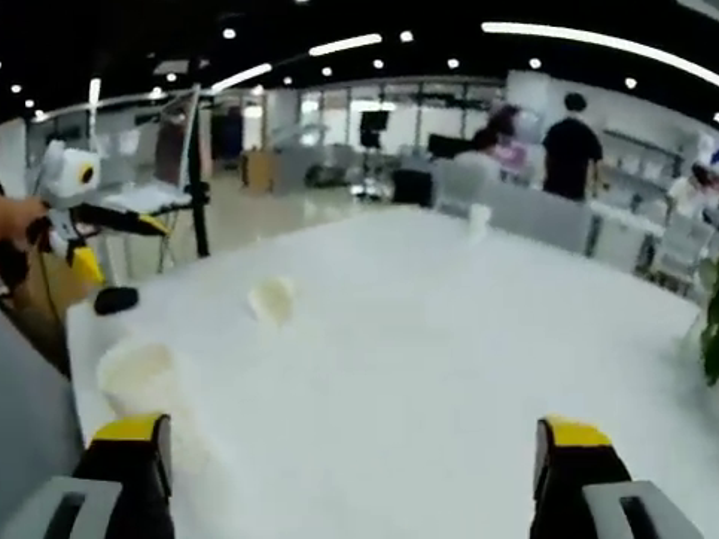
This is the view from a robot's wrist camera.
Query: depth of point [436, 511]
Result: ~0.20 m.
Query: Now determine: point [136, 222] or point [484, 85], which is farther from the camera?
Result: Point [484, 85].
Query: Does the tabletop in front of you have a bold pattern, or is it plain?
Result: The tabletop is plain white with no bold pattern.
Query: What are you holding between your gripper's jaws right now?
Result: Nothing; the jaws are open and there is no object held between them.
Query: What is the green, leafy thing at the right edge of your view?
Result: It looks like a plant, only partly in view.
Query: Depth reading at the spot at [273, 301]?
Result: ~0.49 m.
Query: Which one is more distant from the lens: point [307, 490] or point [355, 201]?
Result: Point [355, 201].
